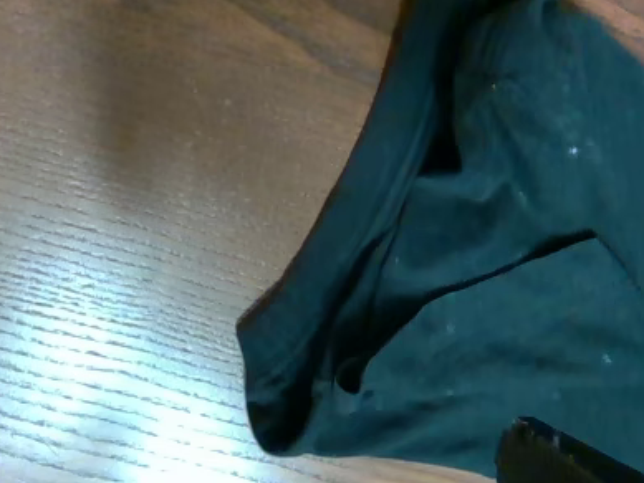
Give the depth of the spot at pixel (159, 19) relative to the camera. Measure in cm. 18.3 centimeters
Which has the lower depth value, the spot at pixel (343, 480) or the spot at pixel (287, 106)? The spot at pixel (287, 106)
Give the 3D distance separating the spot at pixel (346, 333) and the spot at pixel (244, 212). Measure in cm. 6.6 centimeters
Is it the case that the spot at pixel (68, 105) is closer to the camera than the spot at pixel (624, 30)? Yes
